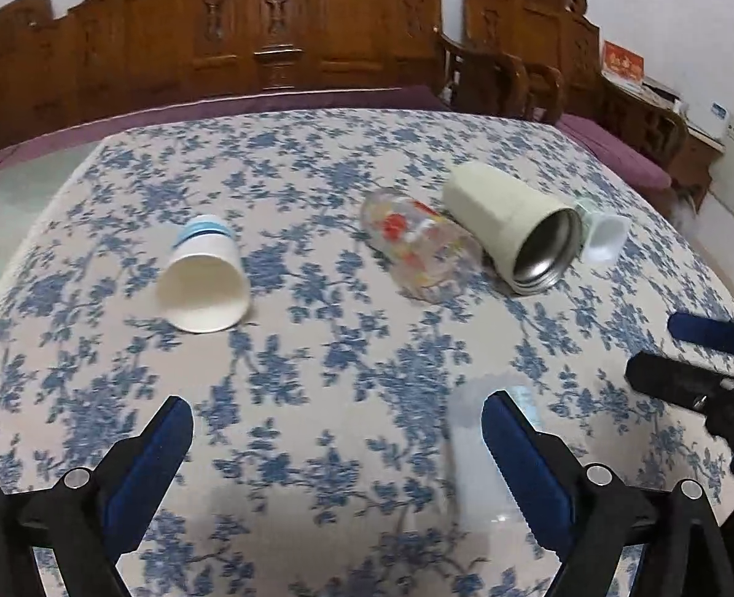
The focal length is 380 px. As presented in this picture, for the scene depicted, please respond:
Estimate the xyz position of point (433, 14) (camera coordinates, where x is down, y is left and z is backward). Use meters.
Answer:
(-1.039, -0.267, -1.090)

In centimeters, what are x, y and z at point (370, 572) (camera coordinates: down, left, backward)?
(14.9, -0.5, -16.7)

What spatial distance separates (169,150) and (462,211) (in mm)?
456

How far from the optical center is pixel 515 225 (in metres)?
0.290

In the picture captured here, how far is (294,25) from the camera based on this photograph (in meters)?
1.036

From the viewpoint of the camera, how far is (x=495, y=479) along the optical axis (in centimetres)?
21.2

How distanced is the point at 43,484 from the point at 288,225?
32.7 centimetres

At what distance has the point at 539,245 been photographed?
0.350 meters

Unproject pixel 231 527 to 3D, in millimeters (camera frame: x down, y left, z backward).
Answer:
(130, 74, -176)

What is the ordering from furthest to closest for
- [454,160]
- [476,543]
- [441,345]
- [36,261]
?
[454,160] → [36,261] → [441,345] → [476,543]

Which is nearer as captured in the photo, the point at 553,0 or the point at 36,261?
the point at 36,261

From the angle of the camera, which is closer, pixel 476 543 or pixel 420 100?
pixel 476 543

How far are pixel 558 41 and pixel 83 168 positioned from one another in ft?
5.661

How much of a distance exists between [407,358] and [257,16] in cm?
129.9

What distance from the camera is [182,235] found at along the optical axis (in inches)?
10.82

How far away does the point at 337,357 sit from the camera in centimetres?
26.9

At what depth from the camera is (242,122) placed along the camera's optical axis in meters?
0.599

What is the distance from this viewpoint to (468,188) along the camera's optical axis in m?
0.349

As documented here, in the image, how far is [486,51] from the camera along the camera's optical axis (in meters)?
0.851

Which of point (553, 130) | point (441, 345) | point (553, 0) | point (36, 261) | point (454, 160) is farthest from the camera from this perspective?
point (553, 0)

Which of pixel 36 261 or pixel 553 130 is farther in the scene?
pixel 553 130

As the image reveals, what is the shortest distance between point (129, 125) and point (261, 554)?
1215 mm

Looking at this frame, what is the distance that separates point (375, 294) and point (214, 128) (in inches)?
18.81
